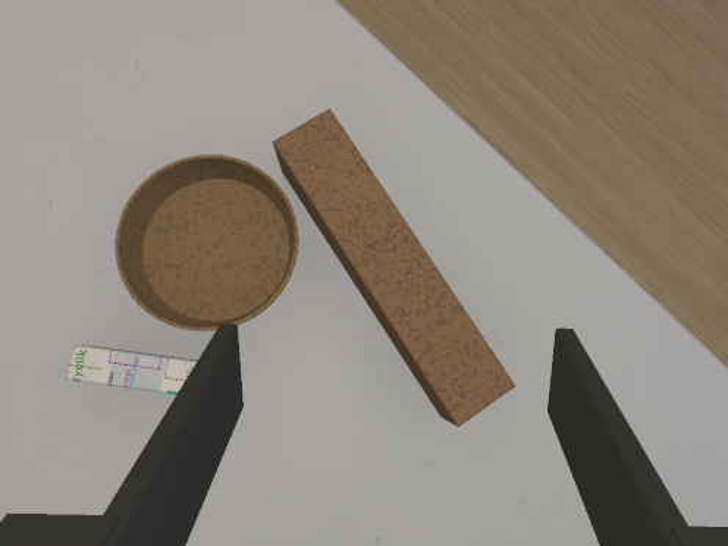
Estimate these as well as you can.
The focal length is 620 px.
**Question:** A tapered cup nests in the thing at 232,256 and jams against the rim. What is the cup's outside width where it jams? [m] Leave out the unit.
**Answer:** 0.084

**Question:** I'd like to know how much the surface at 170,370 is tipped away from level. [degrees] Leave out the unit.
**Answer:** 0

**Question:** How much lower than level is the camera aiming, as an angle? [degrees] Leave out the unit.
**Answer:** 82

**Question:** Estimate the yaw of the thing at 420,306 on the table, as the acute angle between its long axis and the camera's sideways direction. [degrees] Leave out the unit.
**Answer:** 57

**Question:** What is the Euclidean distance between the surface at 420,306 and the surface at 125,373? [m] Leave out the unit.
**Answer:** 0.142

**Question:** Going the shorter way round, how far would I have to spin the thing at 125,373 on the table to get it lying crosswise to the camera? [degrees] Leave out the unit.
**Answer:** 8

